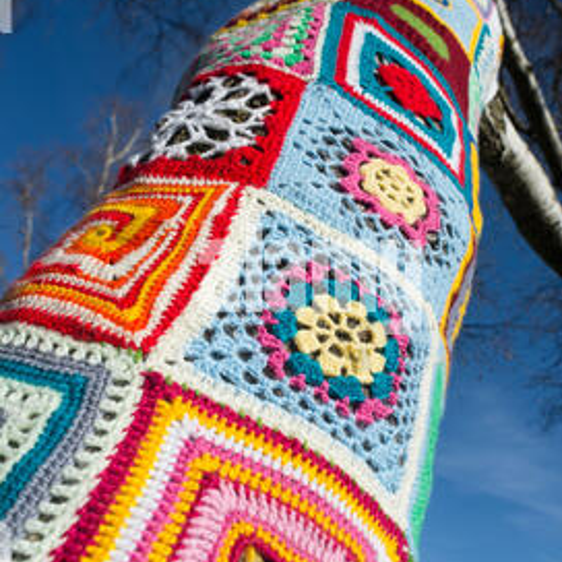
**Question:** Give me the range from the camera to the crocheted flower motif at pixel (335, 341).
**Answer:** Maybe 49.3 cm.

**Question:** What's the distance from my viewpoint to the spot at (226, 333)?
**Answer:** Maybe 46.3 cm.

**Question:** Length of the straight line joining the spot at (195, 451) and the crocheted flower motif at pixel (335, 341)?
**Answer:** Somewhere around 12.5 cm.

